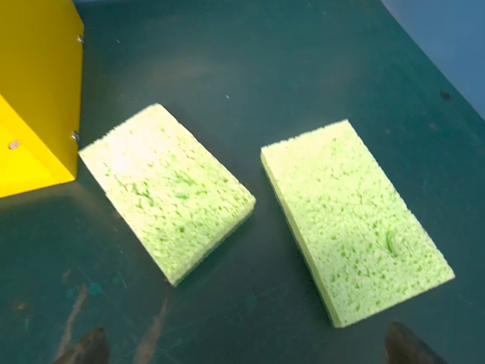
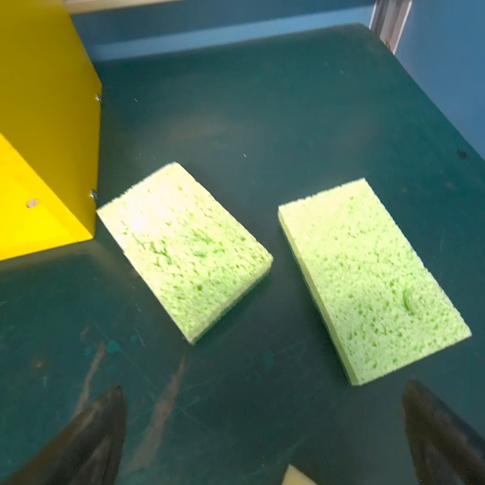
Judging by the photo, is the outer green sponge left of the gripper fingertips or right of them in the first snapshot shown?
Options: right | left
right
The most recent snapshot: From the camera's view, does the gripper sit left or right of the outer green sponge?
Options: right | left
left
